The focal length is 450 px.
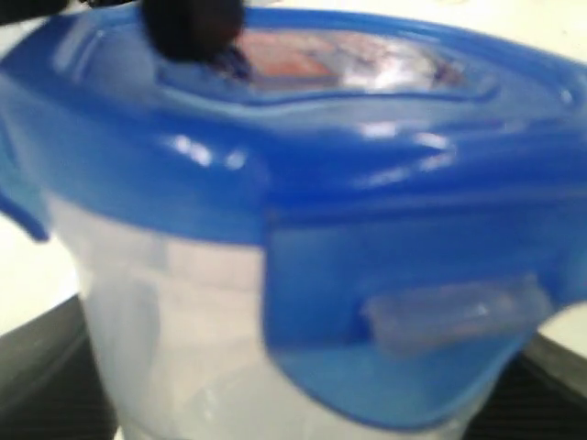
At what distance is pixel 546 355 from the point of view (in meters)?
0.081

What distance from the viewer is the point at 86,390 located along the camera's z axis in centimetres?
8.6

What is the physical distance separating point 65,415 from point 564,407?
7.8 cm

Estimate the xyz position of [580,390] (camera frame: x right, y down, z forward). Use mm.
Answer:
(41, 27, 65)

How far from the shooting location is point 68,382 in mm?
78

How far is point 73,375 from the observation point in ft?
0.263

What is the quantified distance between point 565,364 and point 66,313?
90 mm

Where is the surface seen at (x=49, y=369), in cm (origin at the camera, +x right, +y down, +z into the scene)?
(-3.8, 2.7, 7.2)

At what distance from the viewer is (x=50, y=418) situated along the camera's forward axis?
0.238 ft

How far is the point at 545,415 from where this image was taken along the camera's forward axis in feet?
0.224

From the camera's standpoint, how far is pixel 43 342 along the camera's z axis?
77mm

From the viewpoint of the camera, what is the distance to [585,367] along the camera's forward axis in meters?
0.075
